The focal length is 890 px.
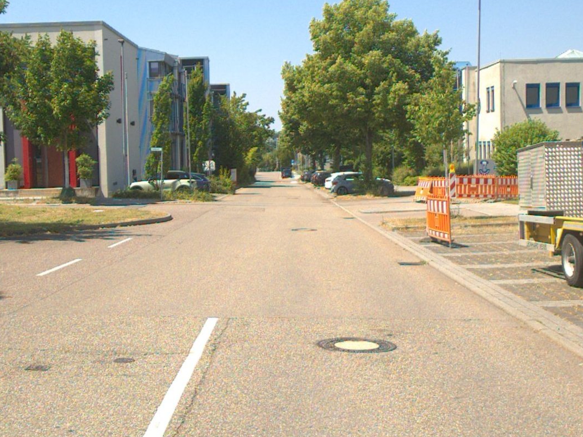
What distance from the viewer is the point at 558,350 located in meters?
8.55

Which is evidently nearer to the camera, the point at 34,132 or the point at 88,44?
the point at 34,132

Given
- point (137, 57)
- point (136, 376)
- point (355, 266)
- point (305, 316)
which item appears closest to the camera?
point (136, 376)

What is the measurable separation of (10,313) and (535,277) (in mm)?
7961

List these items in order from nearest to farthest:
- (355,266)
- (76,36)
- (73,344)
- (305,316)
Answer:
(73,344) < (305,316) < (355,266) < (76,36)

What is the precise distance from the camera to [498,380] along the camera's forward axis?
23.9ft

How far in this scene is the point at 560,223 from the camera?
14.2 metres

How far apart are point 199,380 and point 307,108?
153 ft

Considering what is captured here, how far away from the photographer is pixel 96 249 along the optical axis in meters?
19.9

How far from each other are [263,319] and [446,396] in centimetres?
379

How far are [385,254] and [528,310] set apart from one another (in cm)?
790

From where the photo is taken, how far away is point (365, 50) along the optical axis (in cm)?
5101

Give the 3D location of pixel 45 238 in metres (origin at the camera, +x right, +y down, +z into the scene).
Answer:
(-6.30, 0.49, 22.74)

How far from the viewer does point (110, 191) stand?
169ft

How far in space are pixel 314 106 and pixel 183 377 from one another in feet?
147

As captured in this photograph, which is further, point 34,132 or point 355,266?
point 34,132

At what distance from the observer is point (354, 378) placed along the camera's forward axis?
7272 millimetres

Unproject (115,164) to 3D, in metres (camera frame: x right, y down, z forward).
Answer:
(-10.66, -3.11, 53.67)

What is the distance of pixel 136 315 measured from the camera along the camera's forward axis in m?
10.4

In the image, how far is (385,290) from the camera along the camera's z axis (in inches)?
515

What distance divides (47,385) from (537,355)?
4393 mm

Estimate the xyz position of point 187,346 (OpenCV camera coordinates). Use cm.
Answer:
(-99, 116, 848)

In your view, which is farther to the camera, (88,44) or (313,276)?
(88,44)
